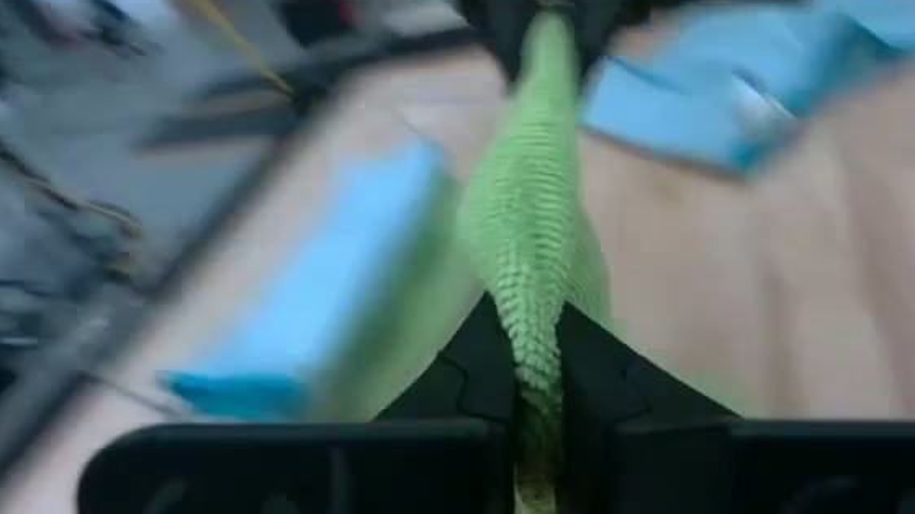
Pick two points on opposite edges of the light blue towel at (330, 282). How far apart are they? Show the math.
Physical size ≈ 20.1 cm
Opposite edges: (213, 414), (441, 159)
Size in pixels = √((441 - 213)² + (414 - 159)²) = 342 px
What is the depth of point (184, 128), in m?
3.431
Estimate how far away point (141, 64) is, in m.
4.552
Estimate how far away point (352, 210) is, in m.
0.356
